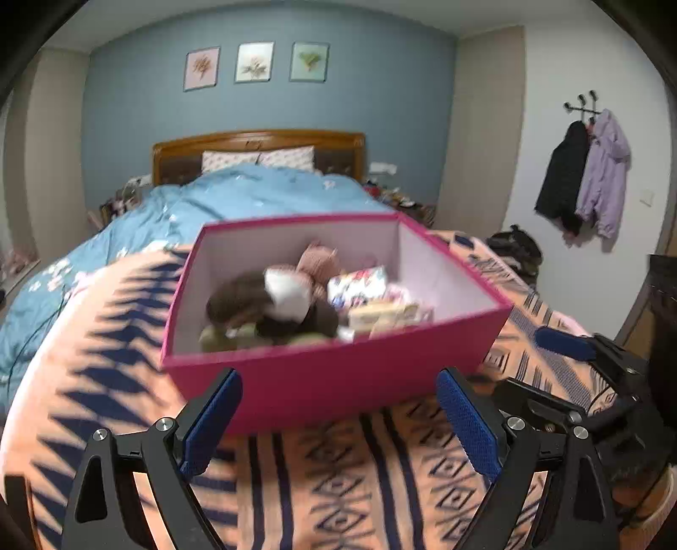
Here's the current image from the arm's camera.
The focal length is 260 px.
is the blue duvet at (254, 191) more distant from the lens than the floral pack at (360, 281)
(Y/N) Y
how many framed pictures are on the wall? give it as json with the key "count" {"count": 3}
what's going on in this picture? a gripper is in front of an open pink box holding soft toys and small packs, set on a patterned cover in a bedroom with a bed behind it.
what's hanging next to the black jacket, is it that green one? it's a light purple jacket, not green
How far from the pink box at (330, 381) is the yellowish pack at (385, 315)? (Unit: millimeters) Roughly 107 mm.
